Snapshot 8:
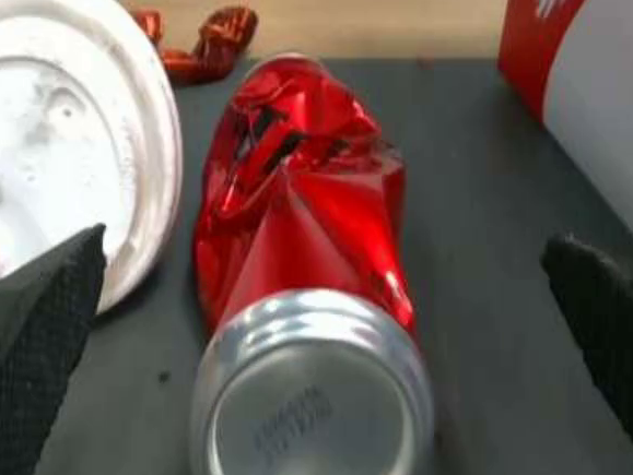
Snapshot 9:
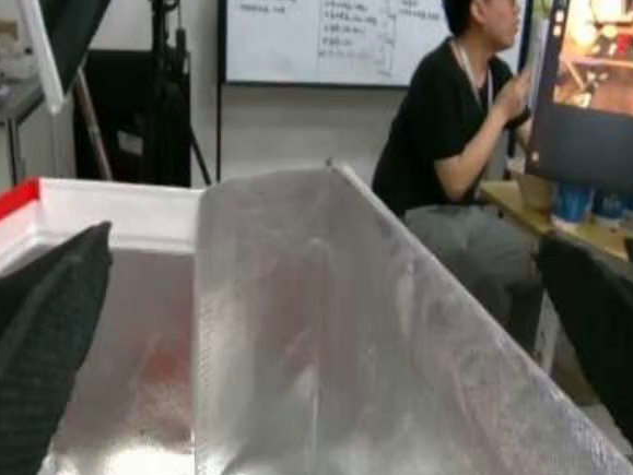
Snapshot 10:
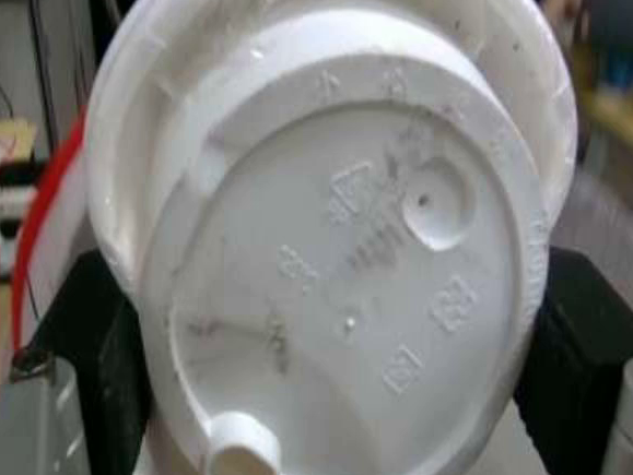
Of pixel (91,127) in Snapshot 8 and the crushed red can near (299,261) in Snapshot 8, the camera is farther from pixel (91,127) in Snapshot 8.
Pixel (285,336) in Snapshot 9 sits 0.40 meters from the camera.
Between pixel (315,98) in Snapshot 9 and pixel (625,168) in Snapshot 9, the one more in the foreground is pixel (625,168) in Snapshot 9.
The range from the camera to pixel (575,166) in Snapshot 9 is 1.15 meters.
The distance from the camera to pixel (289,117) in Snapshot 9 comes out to 2.72 meters.
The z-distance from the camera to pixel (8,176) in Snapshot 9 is 1.55 meters.
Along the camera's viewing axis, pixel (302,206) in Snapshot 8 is 0.14 meters out.
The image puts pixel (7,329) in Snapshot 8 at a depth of 0.08 meters.
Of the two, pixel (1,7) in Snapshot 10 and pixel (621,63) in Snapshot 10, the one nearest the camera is pixel (621,63) in Snapshot 10.
